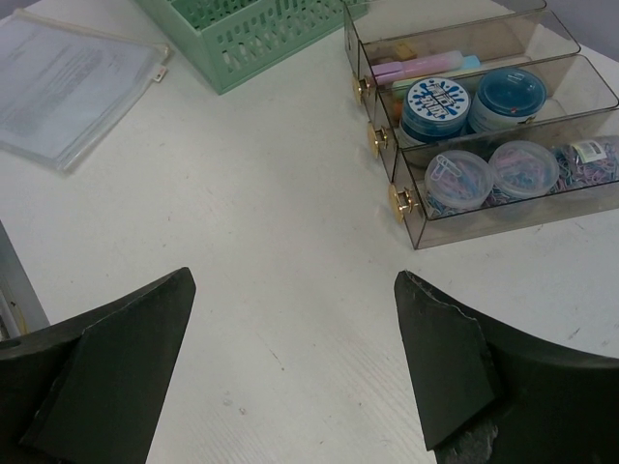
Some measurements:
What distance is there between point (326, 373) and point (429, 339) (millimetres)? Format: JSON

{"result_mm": 239}

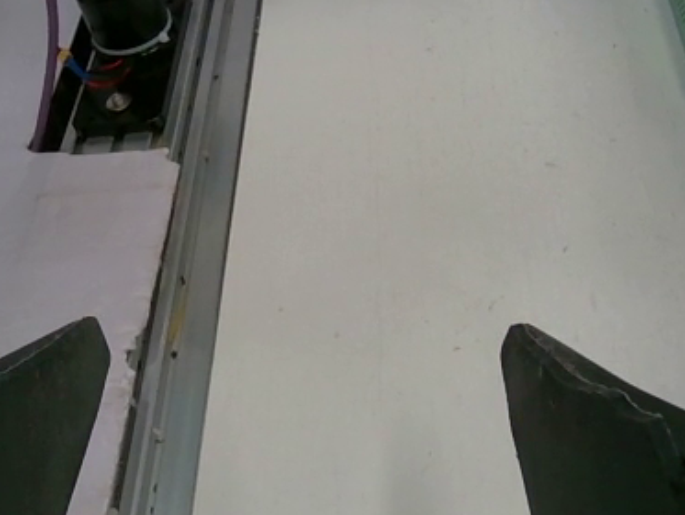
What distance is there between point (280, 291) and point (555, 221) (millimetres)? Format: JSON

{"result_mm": 167}

